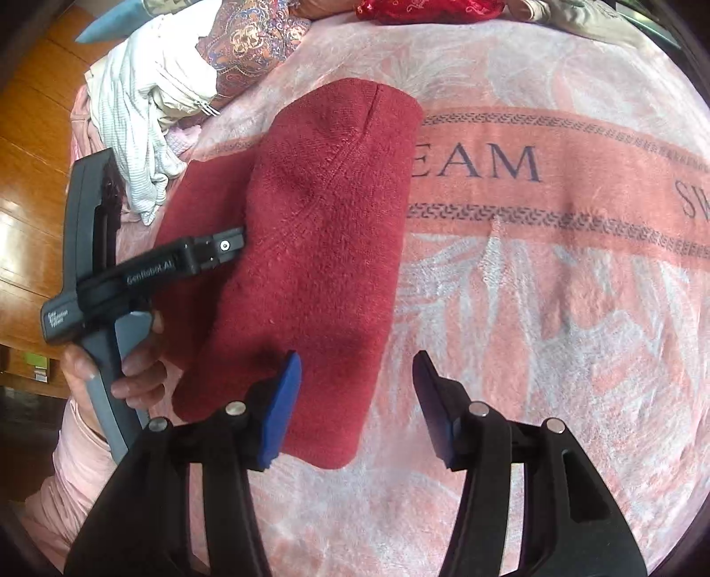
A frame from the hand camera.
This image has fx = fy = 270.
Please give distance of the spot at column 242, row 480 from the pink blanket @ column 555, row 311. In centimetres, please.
About 18.3 centimetres.
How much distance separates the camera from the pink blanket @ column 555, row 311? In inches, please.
About 5.6 inches.
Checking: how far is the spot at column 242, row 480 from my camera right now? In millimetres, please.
About 51 millimetres.
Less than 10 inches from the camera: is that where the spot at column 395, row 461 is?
Yes.
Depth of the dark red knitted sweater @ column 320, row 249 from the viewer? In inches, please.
About 6.0 inches.
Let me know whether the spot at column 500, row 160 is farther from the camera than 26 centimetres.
No.
